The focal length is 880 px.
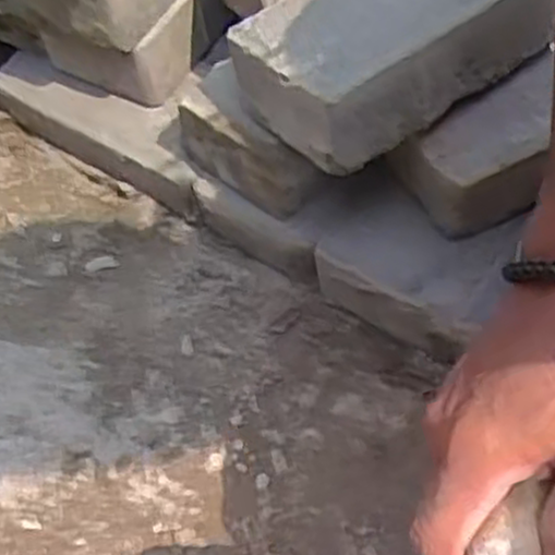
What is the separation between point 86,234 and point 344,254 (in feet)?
0.712

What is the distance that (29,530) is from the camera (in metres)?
0.564

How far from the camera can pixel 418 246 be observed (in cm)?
56.2

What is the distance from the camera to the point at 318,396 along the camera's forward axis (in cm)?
59.4

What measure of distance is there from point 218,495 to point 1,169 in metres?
0.327

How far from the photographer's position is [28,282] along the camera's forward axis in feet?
2.149

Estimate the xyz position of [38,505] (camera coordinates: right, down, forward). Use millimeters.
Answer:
(-152, 145, 573)

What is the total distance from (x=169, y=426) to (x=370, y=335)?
148mm

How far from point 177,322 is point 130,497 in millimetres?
126

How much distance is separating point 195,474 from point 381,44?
0.295 m

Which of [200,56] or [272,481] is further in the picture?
[200,56]

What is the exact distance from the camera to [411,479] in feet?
1.830

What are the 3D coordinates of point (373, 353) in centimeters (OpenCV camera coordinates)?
(6.6, 5.2, 60.4)

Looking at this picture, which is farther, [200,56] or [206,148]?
[200,56]

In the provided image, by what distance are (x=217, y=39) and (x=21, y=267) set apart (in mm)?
228

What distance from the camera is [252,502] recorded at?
22.12 inches

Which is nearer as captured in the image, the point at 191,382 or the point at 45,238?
the point at 191,382

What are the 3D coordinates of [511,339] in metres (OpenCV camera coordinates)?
(0.089, 0.023, 0.333)

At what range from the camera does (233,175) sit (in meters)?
0.582

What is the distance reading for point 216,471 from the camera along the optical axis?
1.885 feet

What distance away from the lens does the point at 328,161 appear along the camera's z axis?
0.499 metres
